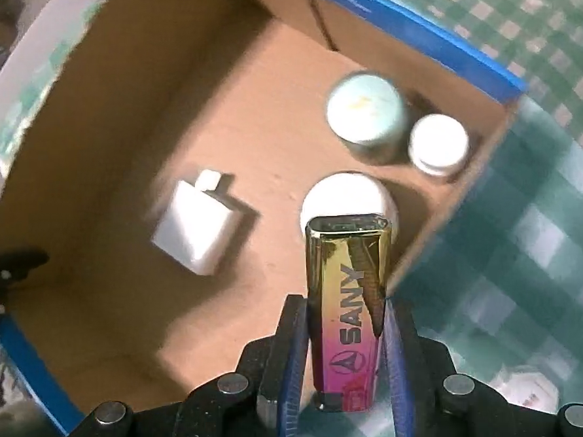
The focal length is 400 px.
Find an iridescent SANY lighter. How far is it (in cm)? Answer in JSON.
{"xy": [349, 248], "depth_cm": 11.0}
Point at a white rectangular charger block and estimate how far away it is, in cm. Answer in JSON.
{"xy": [197, 227], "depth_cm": 25.6}
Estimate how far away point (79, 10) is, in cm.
32.7
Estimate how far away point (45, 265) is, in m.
0.26
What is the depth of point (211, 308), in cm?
27.9
